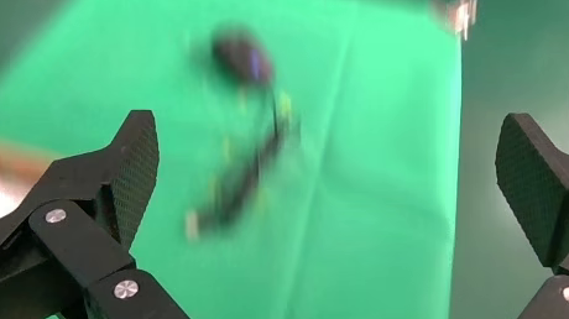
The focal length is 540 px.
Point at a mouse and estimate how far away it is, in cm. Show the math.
Position in the image: (240, 57)
Endpoints: (214, 57), (269, 57)
Size in the image = 269 - 214 = 55 px
True size ≈ 6.3 cm
Distance = focal length * true size / size in the image = 540 * 6.3 / 55 = 61.9 cm
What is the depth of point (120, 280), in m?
0.088
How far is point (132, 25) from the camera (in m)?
0.662
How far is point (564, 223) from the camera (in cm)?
12.2
